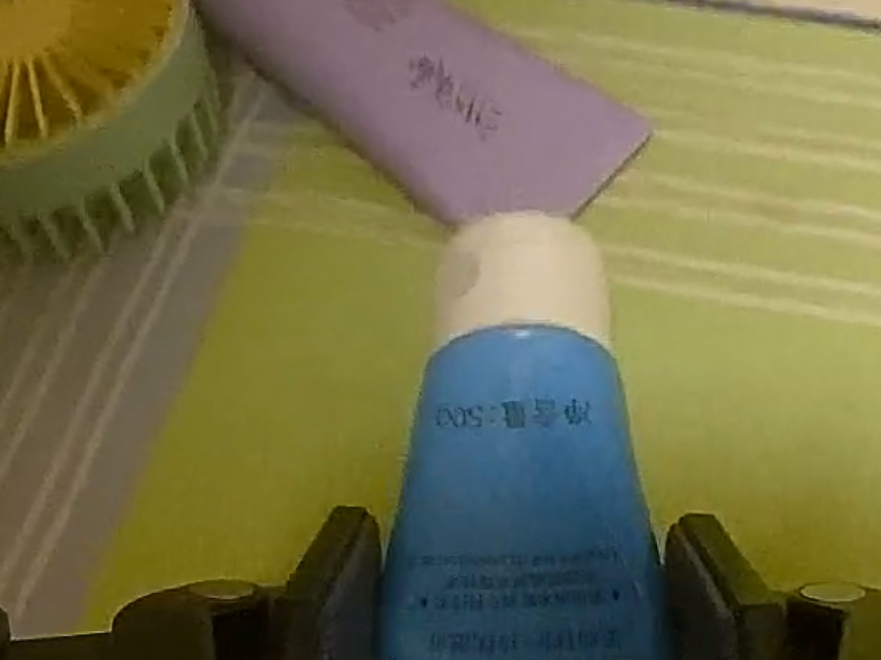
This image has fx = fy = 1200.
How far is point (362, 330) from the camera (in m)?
0.205
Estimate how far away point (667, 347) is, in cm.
20.1
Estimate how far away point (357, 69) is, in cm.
22.2
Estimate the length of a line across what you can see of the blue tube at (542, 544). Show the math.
Real span: about 3.0 cm
Edge pixels: (389, 544), (654, 544)
Span in the image = 654 - 389 = 265 px
